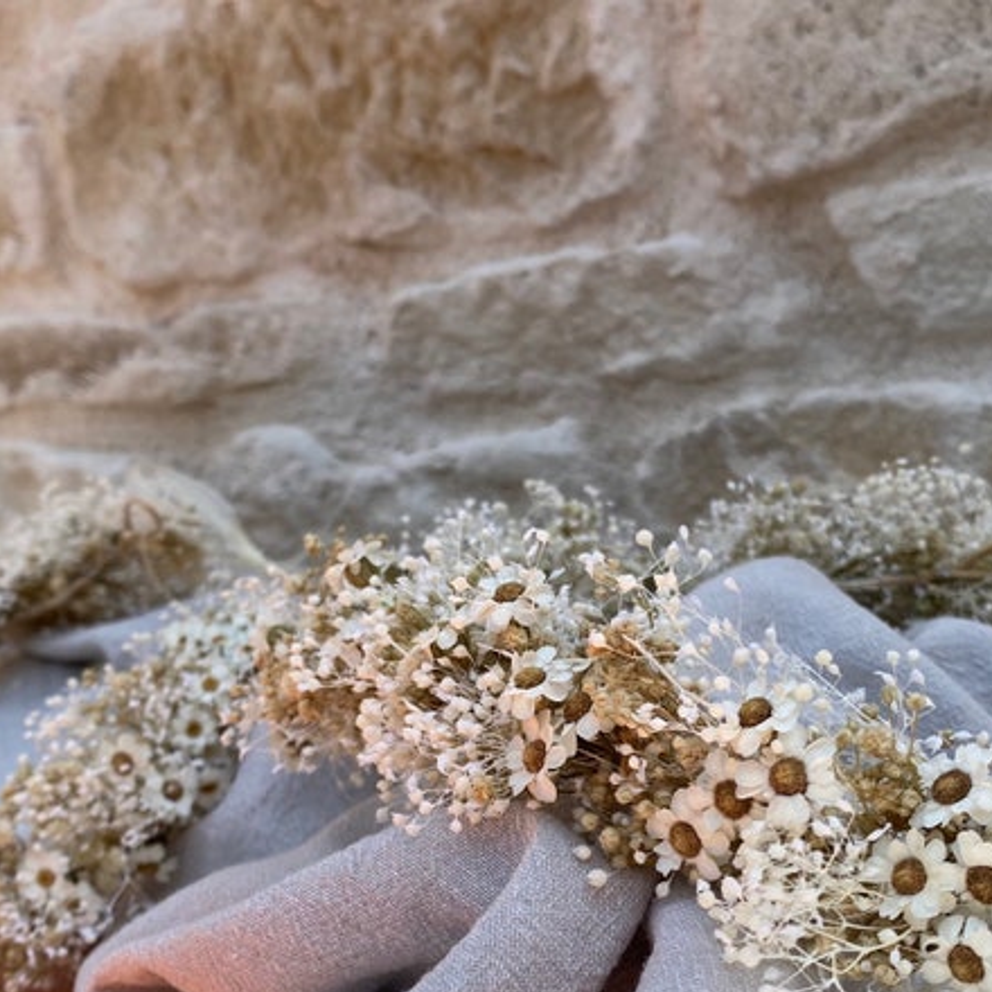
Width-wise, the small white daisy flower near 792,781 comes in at 1.5 centimeters.
